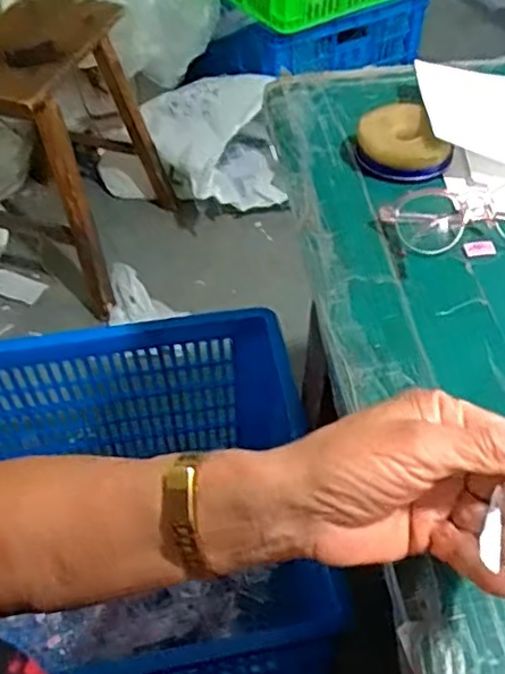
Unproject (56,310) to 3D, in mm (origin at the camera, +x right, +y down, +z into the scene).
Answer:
(-424, -54, 1479)

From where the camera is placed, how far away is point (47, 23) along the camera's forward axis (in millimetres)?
1300

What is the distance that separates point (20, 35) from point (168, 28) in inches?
11.56

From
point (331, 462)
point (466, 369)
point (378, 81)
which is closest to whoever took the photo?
point (331, 462)

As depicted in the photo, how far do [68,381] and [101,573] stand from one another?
26.56 inches

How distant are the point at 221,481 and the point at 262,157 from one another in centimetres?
139.6

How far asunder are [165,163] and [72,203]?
0.348 m

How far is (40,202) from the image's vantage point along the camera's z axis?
1.739 metres

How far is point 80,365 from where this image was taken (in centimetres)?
97.2

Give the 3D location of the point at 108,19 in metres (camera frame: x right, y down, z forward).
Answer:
(-0.259, -0.566, 1.263)

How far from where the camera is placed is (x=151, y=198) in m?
1.661

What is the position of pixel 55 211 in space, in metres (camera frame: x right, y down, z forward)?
(-0.517, -0.323, 1.809)

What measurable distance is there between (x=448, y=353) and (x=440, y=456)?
154mm

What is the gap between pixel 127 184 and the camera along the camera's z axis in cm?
170.2

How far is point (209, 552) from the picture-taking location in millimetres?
316

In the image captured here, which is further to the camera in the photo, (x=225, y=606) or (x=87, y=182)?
(x=87, y=182)

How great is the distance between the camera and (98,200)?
1755 mm

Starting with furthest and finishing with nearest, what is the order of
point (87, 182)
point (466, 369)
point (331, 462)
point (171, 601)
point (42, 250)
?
point (87, 182)
point (42, 250)
point (171, 601)
point (466, 369)
point (331, 462)

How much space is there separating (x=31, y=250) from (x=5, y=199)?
160 millimetres

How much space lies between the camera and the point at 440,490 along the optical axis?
31.0cm

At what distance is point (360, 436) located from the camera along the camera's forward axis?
289 millimetres

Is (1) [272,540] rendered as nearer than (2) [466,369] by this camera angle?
Yes
